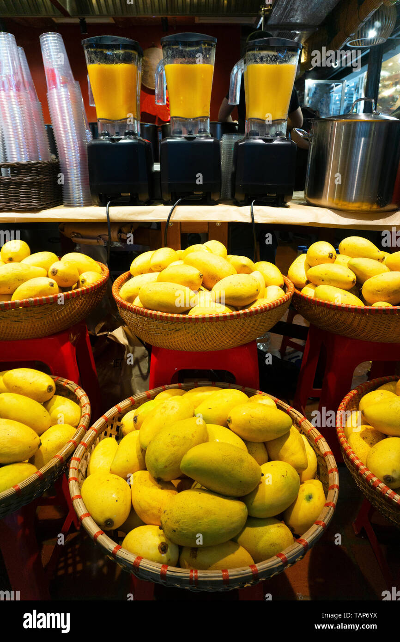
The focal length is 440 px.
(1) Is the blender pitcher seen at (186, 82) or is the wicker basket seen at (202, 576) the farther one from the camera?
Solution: Farther: the blender pitcher
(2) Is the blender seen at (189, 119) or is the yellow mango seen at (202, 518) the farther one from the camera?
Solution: Farther: the blender
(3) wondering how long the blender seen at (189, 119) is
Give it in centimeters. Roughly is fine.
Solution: Looks like 51cm.
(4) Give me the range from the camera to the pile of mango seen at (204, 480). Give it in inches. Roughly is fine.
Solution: Roughly 28in from the viewpoint.
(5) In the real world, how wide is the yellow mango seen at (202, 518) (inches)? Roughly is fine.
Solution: About 4in, judging by the image.
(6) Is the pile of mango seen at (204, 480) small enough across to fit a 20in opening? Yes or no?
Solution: yes
